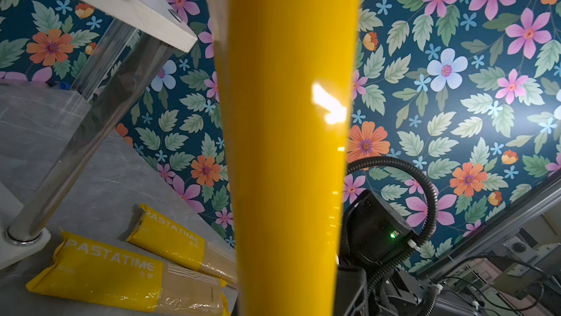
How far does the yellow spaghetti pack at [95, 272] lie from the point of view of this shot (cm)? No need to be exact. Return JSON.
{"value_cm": 33}
